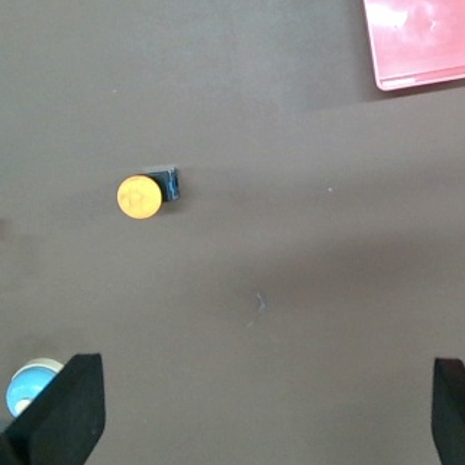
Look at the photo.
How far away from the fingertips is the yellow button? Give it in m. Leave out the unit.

0.357

